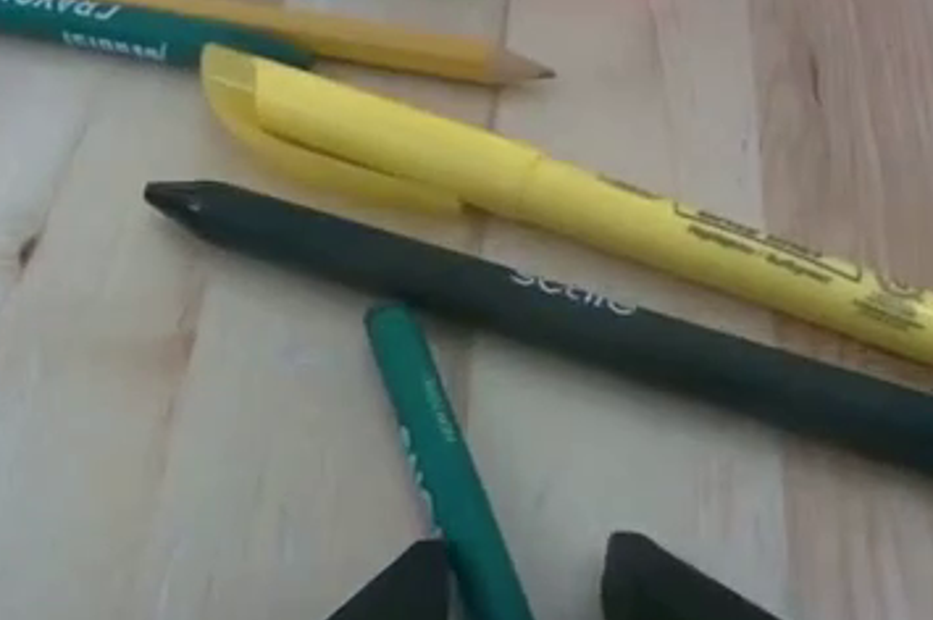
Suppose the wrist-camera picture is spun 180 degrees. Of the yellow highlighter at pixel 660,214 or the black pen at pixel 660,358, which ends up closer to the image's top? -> the black pen
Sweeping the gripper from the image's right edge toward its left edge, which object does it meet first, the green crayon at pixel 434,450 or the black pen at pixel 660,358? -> the black pen
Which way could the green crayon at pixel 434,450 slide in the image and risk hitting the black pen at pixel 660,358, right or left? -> right
